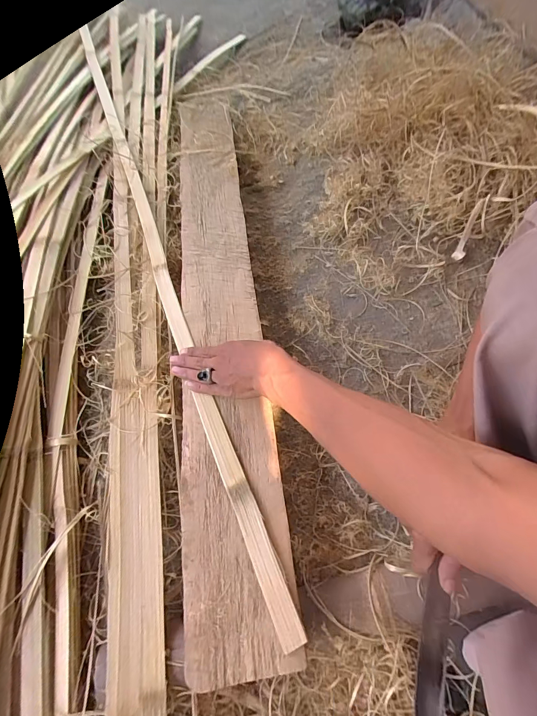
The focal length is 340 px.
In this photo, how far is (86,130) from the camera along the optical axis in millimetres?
814

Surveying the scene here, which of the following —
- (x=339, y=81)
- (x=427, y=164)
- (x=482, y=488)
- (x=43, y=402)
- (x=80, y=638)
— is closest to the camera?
(x=482, y=488)

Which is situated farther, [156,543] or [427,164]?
[427,164]

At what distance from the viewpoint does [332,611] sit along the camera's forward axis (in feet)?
1.307

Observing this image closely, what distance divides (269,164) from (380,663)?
36.27 inches

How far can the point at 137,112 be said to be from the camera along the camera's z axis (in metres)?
0.839

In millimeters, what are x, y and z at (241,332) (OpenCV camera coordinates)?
(-42, -40, 529)

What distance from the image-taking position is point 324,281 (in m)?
0.668

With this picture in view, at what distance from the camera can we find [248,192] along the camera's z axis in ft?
2.590

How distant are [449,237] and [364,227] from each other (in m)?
0.170

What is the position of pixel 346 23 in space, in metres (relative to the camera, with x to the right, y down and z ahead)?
(0.255, -1.092, 1.099)

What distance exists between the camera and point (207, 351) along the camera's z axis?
0.490 meters

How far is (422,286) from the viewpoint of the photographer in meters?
0.648

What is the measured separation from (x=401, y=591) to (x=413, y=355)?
13.99 inches

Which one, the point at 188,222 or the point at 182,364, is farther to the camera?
the point at 188,222

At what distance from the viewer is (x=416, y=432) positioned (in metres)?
0.232

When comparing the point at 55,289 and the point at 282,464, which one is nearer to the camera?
the point at 282,464

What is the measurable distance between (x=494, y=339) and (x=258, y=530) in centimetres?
31.9

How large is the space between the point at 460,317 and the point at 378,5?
41.77 inches

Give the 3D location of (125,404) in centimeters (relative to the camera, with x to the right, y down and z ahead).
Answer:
(-21.9, 7.2, 51.6)

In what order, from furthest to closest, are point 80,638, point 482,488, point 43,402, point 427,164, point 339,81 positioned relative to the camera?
point 339,81, point 427,164, point 43,402, point 80,638, point 482,488

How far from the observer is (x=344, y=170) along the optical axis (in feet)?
2.481

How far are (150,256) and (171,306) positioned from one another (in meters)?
0.146
